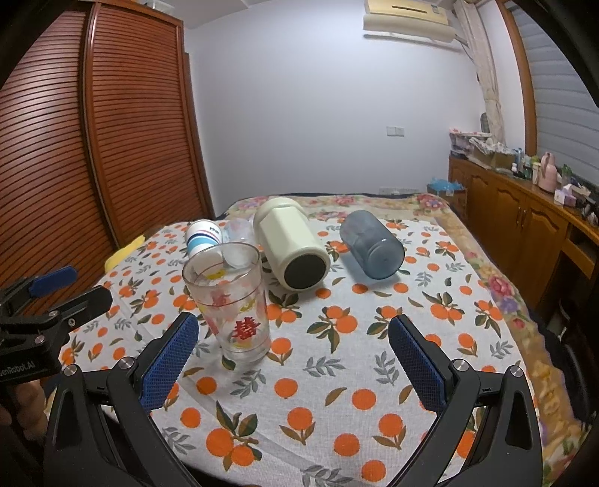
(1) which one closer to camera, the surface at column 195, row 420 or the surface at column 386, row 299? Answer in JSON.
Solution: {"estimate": "surface at column 195, row 420"}
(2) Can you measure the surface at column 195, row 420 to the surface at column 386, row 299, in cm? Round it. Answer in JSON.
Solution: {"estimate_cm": 25}
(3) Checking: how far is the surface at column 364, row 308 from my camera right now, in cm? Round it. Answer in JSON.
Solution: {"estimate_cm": 26}
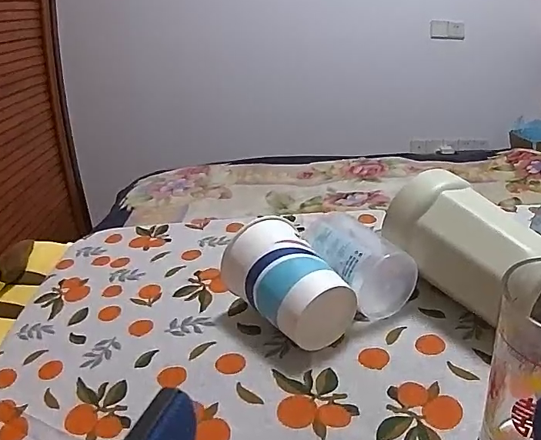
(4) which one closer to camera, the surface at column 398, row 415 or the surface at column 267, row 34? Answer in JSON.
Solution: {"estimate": "surface at column 398, row 415"}
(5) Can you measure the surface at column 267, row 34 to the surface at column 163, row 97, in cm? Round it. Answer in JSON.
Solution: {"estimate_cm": 57}
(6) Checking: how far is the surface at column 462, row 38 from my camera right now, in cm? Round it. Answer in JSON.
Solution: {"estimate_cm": 204}
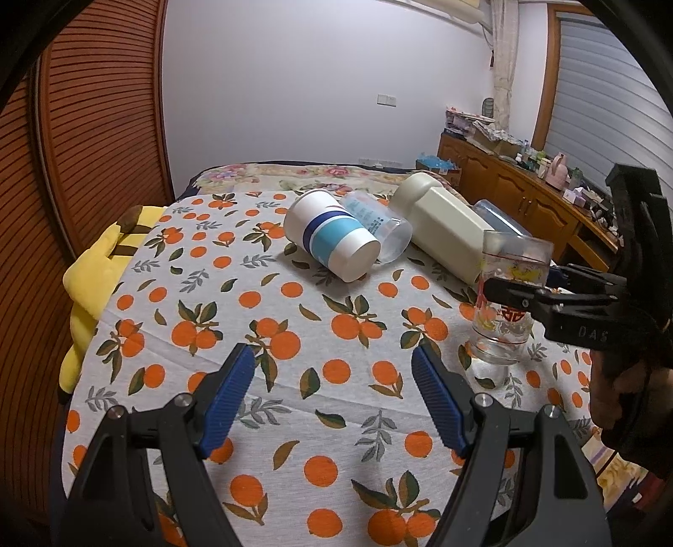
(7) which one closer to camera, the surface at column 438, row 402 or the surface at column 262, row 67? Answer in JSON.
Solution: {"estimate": "surface at column 438, row 402"}
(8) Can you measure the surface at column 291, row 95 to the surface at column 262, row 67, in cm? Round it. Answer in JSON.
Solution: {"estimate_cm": 34}
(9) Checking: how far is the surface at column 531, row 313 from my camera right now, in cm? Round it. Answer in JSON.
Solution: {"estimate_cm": 13}
